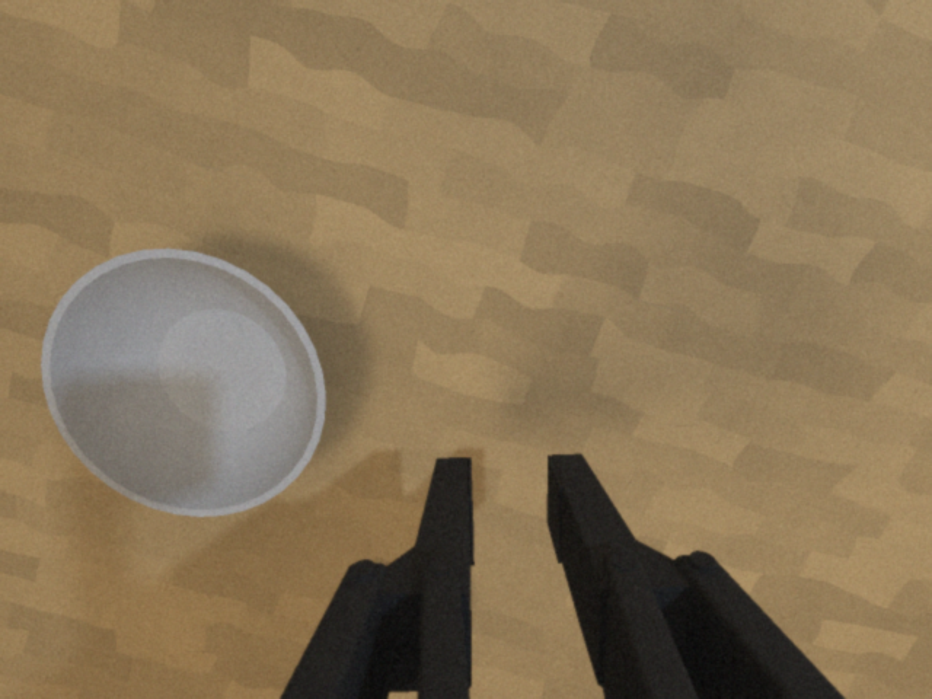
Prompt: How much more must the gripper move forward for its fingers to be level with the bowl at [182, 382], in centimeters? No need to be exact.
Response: 6cm

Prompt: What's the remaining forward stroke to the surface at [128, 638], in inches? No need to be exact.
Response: 2in

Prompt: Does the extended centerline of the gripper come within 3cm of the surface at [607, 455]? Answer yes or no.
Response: No

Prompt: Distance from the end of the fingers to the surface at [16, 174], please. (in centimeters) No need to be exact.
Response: 22cm

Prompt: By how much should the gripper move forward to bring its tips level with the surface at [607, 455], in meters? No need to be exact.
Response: 0.06m

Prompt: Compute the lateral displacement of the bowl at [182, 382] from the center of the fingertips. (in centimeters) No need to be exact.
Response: 13cm left

